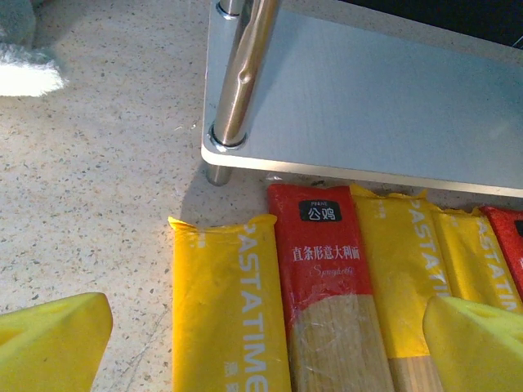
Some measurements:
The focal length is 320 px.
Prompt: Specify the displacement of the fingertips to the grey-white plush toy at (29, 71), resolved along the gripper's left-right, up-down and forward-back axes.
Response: Left 17.9 cm, up 4.8 cm, forward 18.3 cm

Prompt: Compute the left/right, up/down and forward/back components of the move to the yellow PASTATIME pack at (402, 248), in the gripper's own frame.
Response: Right 12.6 cm, down 10.4 cm, forward 17.3 cm

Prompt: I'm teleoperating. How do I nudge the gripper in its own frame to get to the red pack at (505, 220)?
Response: Right 26.3 cm, down 11.0 cm, forward 23.4 cm

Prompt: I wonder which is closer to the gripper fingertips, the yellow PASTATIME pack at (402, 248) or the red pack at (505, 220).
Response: The yellow PASTATIME pack

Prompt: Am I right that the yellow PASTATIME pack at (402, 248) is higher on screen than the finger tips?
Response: Yes

